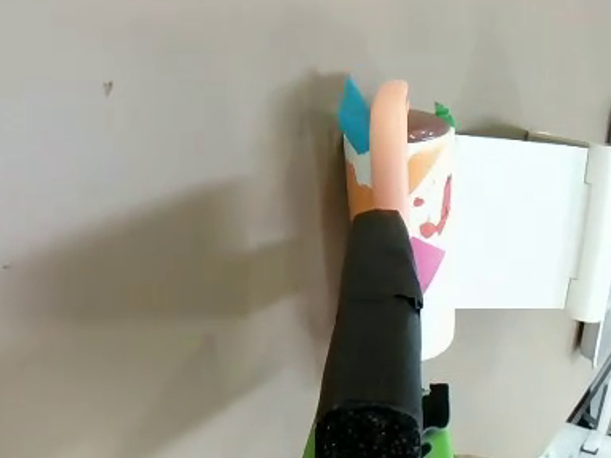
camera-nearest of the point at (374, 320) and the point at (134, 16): point at (374, 320)
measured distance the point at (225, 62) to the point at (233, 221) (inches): 2.1
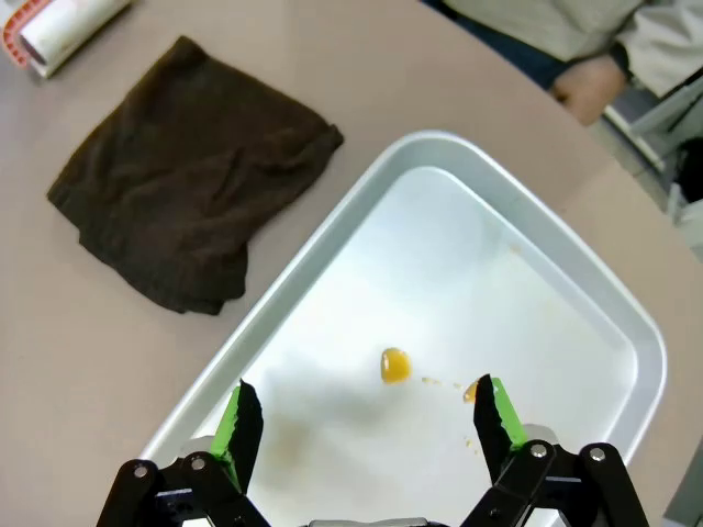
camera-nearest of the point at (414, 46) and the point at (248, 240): point at (248, 240)
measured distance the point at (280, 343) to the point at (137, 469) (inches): 6.0
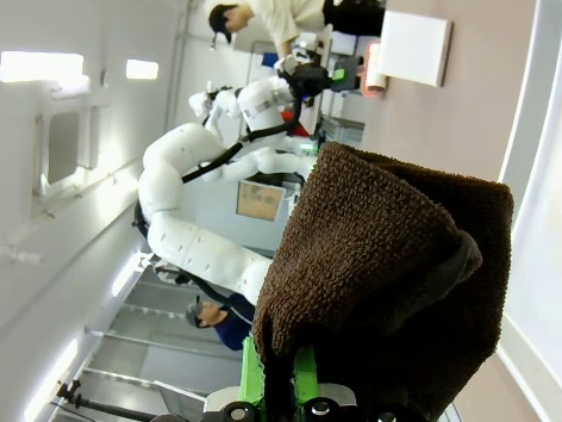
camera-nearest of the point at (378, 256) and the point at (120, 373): point at (378, 256)
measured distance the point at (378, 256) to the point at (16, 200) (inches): 110.6
